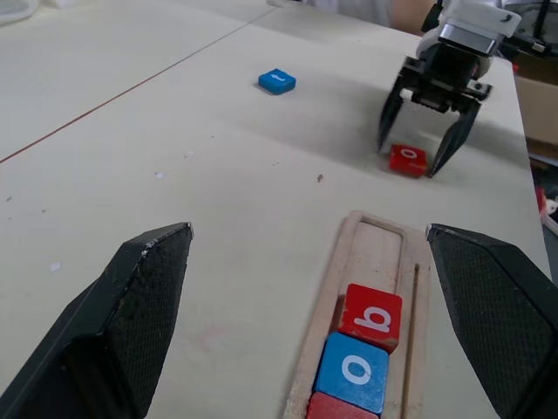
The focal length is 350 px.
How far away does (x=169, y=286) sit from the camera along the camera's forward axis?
85 mm

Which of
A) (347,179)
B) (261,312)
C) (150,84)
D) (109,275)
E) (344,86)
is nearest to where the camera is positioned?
(109,275)

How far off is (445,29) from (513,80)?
33.5 centimetres

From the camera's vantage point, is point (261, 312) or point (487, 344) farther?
point (261, 312)

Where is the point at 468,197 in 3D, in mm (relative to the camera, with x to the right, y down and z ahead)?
(157, -13, 281)

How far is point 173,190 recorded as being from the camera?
0.229 meters

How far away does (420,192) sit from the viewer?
275mm

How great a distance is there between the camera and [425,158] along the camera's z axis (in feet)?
0.956

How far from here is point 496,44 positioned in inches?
9.69

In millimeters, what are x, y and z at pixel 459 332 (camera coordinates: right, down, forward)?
(46, 30, 86)

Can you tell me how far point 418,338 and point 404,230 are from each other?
0.257ft

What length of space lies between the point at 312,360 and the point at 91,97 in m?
0.276

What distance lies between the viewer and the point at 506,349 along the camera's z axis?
6.8 centimetres

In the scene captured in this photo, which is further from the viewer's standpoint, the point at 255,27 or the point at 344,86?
the point at 255,27

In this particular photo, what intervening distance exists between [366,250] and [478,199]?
12.9cm

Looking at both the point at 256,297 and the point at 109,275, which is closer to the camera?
the point at 109,275

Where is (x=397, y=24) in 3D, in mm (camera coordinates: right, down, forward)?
(217, -348, 619)

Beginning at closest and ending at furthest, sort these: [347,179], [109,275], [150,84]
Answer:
[109,275]
[347,179]
[150,84]

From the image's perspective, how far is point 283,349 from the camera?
16.8cm

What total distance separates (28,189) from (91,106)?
10.4cm

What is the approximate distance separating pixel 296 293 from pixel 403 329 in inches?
2.40

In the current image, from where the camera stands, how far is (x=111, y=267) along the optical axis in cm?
7.0

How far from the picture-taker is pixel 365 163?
0.949ft
